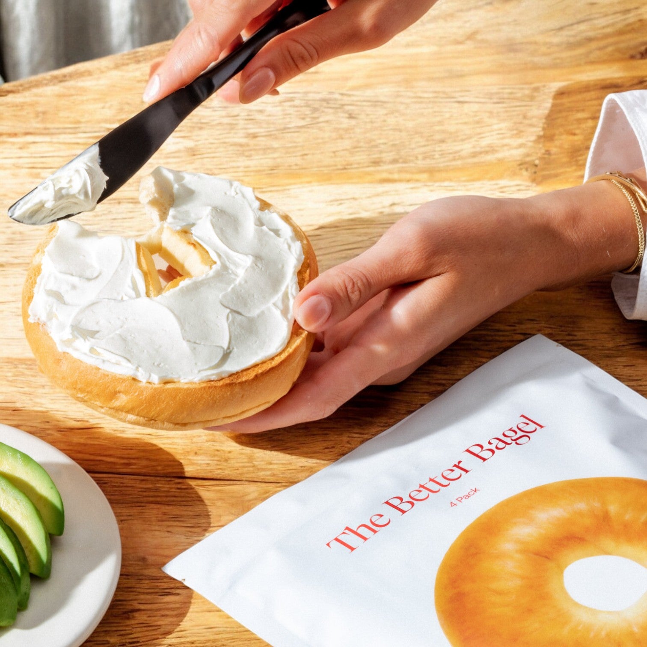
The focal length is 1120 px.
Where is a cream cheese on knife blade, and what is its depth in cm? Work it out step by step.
Location: (64, 191)
Endpoints: (17, 220), (100, 167)
Size in pixels = √((100 − 17)² + (220 − 167)²) = 98 px
Real size ≈ 3.7 cm
Distance = focal length × real size / size in pixels = 1120 × 3.7 / 98 = 42.3 cm
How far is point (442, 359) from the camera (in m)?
0.480
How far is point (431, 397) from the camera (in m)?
0.463
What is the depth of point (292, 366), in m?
0.420
